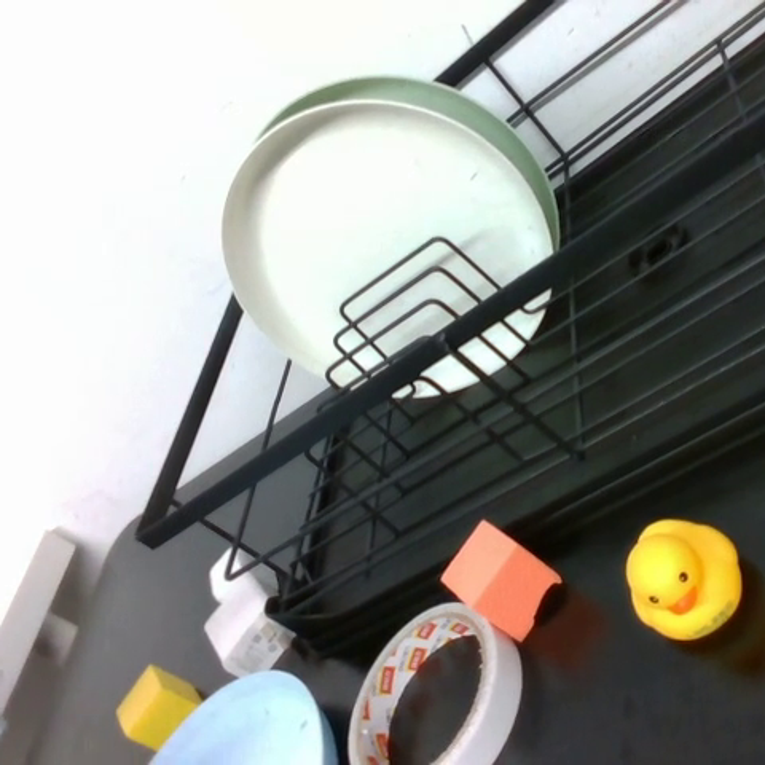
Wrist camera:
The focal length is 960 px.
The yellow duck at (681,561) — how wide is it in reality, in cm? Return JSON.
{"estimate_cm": 4.5}
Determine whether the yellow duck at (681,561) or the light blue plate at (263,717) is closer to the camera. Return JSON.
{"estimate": "yellow duck"}
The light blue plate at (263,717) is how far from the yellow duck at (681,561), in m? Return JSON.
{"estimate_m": 0.278}
